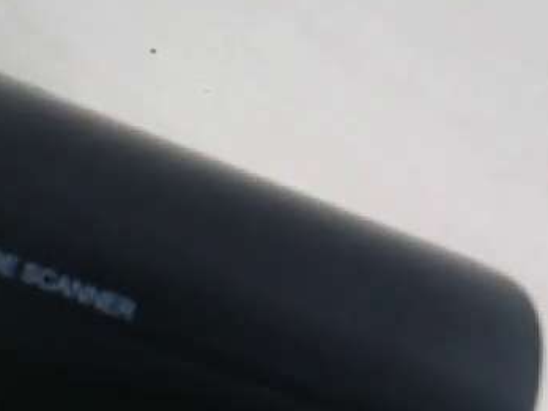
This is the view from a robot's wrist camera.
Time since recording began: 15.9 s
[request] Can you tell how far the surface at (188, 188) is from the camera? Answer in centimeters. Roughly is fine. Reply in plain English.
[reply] It's roughly 8 cm from the lens.
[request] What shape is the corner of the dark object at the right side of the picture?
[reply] The corner is rounded.
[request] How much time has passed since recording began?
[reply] 15.9 seconds have passed since recording began.
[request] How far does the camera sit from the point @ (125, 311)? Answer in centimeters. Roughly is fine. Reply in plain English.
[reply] 8 cm from the camera.
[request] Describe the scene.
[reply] A dark, smooth object with light lettering fills the lower part of a blurry close-up. Behind it is a plain pale surface with a couple of tiny dark specks near the top.
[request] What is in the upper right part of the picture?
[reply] A plain, pale surface
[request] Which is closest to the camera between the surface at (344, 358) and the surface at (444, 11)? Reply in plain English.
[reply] The surface at (344, 358) is closest.
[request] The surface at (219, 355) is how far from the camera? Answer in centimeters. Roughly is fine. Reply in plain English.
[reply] The depth is 8 cm.
